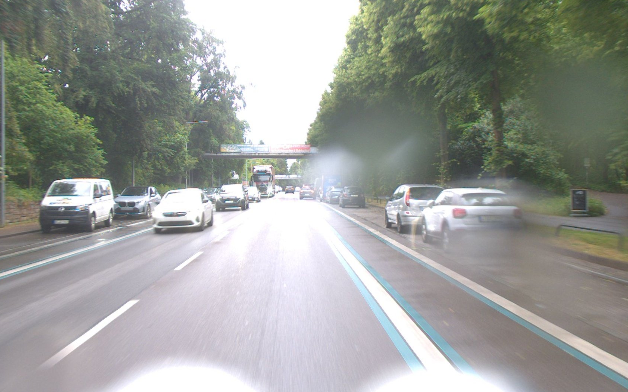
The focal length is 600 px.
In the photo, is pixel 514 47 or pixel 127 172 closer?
pixel 514 47

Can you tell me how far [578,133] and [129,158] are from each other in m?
28.7

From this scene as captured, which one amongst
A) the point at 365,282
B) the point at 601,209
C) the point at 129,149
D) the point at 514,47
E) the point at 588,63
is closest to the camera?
the point at 365,282

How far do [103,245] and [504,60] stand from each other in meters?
13.7

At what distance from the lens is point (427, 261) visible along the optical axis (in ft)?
41.5

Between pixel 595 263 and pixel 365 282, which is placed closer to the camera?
pixel 365 282

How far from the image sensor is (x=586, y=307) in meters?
7.96

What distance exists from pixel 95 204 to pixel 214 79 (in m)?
45.7

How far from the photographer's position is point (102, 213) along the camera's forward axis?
951 inches

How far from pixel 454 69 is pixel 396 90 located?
7682mm

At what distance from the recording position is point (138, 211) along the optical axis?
3119 centimetres

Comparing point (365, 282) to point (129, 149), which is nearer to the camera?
point (365, 282)

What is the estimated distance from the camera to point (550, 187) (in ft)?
108

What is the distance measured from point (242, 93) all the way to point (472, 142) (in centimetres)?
4004

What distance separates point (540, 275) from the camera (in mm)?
10921

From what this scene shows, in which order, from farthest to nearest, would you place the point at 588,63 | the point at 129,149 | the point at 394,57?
the point at 129,149 > the point at 588,63 > the point at 394,57

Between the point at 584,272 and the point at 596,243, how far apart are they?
2.61 m

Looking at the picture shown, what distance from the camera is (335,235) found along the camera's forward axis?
62.8 feet

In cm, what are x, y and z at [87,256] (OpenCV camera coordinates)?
(-527, 135, 1393)

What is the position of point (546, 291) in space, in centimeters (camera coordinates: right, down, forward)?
(359, 140, 933)

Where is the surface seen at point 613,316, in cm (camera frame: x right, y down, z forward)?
(363, 139, 736)

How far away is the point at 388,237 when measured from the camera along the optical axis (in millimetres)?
18310

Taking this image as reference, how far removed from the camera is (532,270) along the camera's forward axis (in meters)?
11.5
